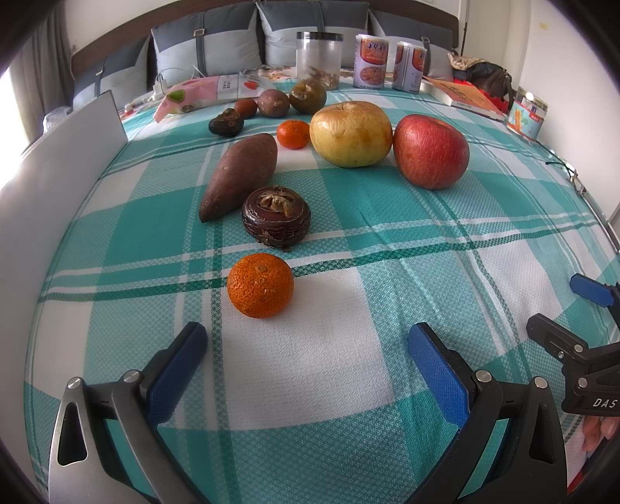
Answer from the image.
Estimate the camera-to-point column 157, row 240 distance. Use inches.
Relative to the camera, point column 157, row 240 sits at a depth of 5.7 inches.

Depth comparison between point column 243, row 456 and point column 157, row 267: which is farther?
From the camera's viewpoint, the farther of point column 243, row 456 and point column 157, row 267 is point column 157, row 267.

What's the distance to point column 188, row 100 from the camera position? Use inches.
From the lens, point column 188, row 100 is about 11.6 inches away.

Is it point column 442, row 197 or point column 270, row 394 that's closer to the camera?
Weighing point column 442, row 197 against point column 270, row 394 for camera distance, the nearer is point column 270, row 394.

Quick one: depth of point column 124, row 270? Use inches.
From the viewpoint of this photo, point column 124, row 270 is 5.1 inches away.

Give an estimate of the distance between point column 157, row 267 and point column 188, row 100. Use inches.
Going straight from point column 157, row 267 to point column 188, row 100 covers 12.7 inches.

